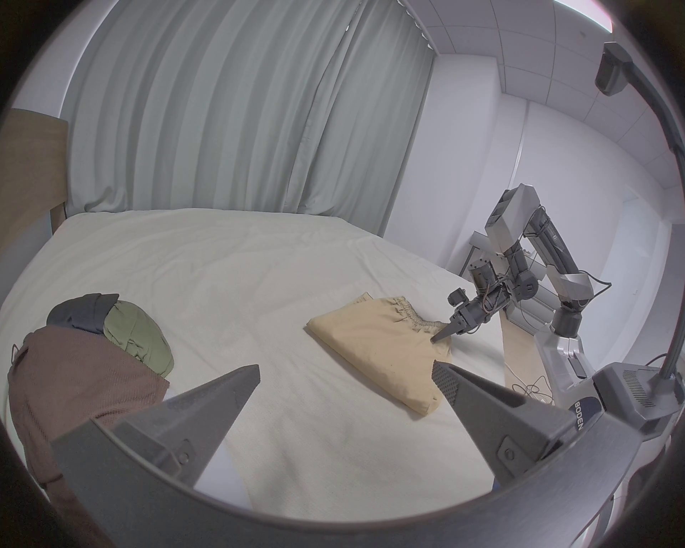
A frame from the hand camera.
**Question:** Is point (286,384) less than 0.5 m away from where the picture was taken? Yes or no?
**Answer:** yes

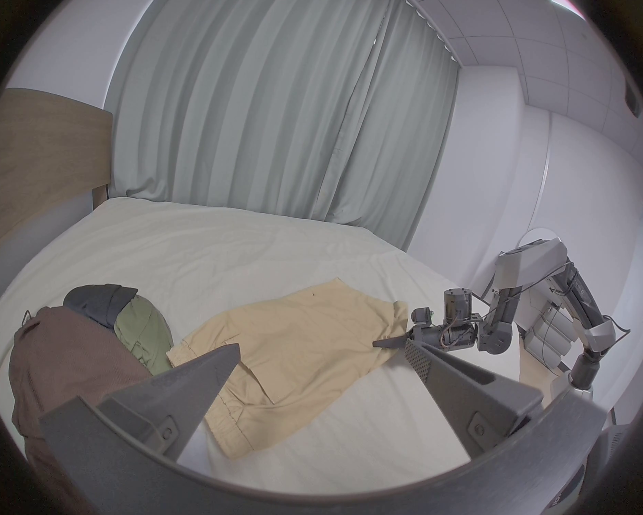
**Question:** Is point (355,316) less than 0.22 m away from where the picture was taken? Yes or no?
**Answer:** no

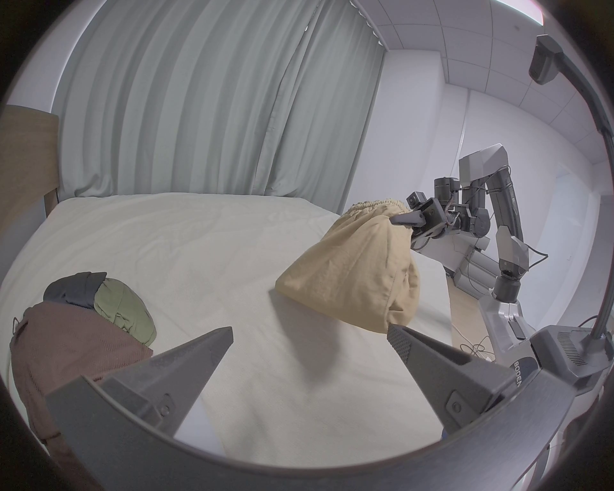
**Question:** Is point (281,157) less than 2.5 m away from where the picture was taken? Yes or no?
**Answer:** yes

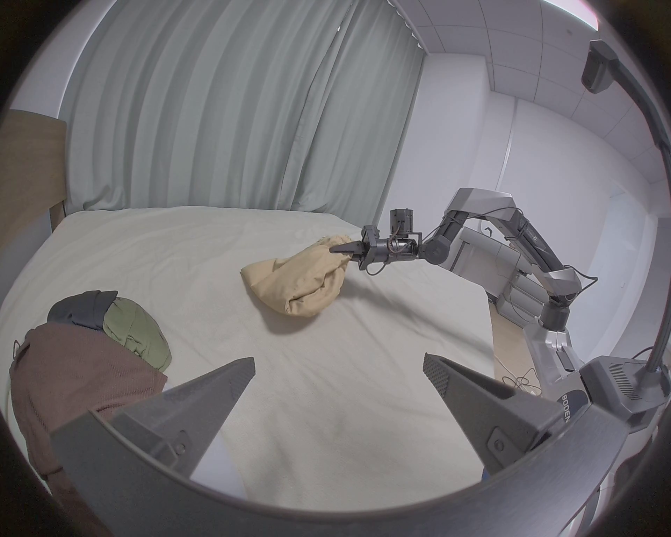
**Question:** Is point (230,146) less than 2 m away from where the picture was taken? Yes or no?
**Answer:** yes

